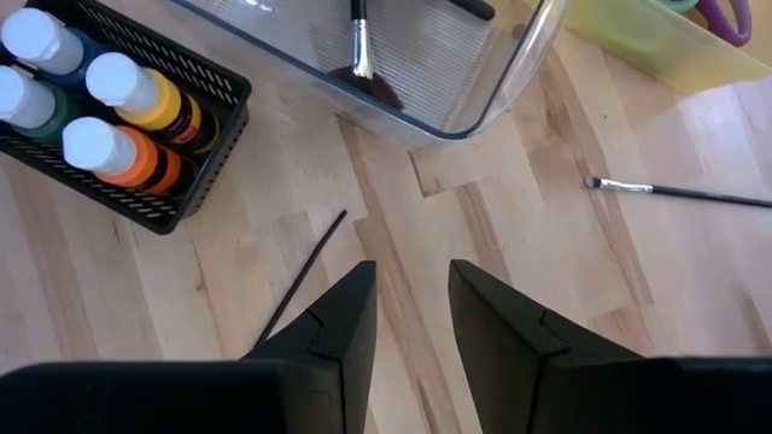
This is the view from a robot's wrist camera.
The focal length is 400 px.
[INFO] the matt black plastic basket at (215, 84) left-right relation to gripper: left
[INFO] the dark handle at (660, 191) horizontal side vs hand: right
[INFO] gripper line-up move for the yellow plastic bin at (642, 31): 17.1 cm right and 8.1 cm up
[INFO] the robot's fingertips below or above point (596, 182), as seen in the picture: below
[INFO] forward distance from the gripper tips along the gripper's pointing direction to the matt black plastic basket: 19.2 cm
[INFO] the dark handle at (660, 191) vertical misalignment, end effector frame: 3.4 cm down
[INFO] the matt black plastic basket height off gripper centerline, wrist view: 4.5 cm up
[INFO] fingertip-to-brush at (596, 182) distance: 25.5 cm
